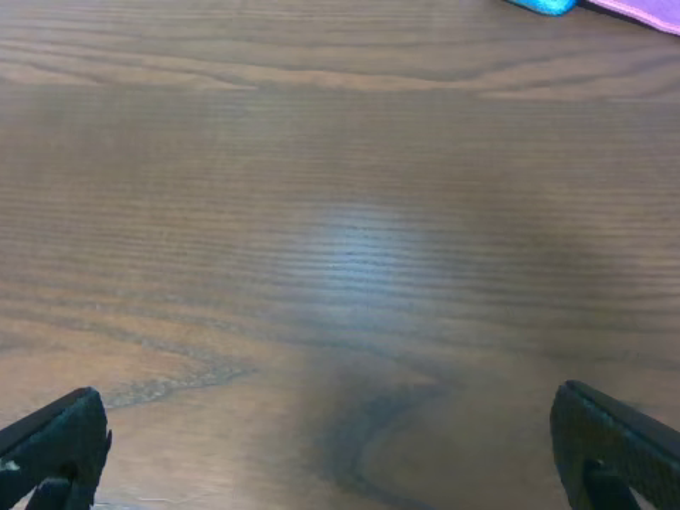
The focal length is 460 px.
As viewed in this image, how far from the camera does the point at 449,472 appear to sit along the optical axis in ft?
0.57

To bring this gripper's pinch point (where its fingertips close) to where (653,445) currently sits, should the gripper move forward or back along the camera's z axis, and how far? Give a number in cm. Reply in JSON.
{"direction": "back", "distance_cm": 2.5}

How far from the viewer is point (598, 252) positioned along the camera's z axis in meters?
0.23

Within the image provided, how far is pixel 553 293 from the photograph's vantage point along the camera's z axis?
0.702 feet

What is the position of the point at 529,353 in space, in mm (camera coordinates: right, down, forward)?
(80, 42, 199)

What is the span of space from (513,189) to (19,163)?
0.28 meters

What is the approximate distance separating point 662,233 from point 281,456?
0.683 feet

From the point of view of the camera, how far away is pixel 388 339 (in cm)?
20.3

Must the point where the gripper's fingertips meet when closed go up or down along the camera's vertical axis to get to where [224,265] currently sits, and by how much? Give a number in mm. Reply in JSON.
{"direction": "up", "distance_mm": 29}

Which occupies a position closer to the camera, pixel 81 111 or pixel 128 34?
pixel 81 111

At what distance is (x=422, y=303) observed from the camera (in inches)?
8.34

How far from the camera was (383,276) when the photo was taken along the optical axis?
0.22m

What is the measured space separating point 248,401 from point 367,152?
0.15 m

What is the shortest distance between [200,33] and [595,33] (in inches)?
10.67

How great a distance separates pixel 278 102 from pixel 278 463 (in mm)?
205

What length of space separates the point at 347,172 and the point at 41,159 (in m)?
0.18

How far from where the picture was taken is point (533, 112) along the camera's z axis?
27.4 centimetres

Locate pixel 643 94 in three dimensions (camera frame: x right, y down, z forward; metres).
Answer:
(0.182, -0.097, 0.282)

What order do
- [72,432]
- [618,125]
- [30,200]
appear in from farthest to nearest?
[618,125], [30,200], [72,432]

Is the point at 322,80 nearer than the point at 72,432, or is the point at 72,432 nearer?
the point at 72,432

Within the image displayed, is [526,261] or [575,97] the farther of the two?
[575,97]

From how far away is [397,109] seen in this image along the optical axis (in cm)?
27.7

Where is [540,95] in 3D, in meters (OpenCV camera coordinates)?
(0.121, -0.096, 0.282)

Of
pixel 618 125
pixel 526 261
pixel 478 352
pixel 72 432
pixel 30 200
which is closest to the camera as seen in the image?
pixel 72 432

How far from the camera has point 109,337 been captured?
0.668ft

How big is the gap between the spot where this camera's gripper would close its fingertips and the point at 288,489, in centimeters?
9.6

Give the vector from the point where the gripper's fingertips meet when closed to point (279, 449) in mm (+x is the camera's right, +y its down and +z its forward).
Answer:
(-19, 42, 85)
